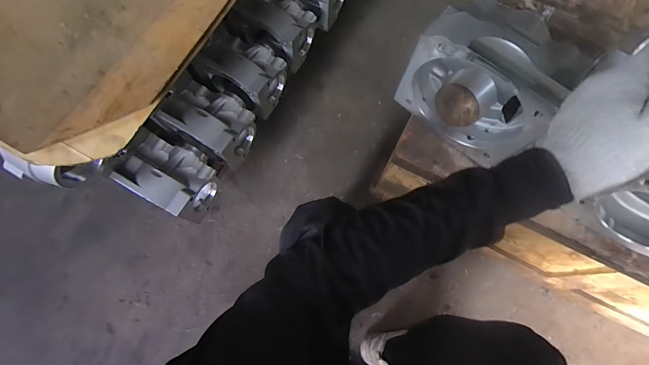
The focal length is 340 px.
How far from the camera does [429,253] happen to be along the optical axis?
296mm

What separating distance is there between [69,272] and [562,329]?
141.7 cm

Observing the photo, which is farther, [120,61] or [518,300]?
[518,300]

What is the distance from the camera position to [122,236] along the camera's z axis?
1049 millimetres

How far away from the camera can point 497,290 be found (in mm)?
944

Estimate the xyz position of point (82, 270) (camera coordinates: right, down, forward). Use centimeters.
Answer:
(-72.8, 26.5, 101.9)

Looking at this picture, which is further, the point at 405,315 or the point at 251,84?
the point at 405,315

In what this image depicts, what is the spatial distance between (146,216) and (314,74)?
69.7 cm

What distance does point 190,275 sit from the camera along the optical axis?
3.079ft

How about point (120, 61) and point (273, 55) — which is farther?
point (273, 55)

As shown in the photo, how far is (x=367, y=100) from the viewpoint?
109.6cm

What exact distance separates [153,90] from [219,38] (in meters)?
0.31

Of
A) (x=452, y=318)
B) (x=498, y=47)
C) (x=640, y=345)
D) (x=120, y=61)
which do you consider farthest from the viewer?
(x=640, y=345)

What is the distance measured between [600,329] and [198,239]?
1.16 metres

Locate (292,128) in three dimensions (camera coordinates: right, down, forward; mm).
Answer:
(-101, -173, 1083)

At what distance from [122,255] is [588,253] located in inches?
45.37

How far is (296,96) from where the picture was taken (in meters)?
1.11

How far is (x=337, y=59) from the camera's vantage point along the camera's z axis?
3.713 ft

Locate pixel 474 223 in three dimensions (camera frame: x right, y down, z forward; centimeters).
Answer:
(12.5, 3.4, 28.2)

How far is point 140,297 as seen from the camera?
3.157ft

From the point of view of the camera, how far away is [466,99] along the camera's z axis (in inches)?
22.53

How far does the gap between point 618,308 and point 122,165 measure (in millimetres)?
1283

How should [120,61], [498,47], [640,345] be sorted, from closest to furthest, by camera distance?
1. [498,47]
2. [120,61]
3. [640,345]
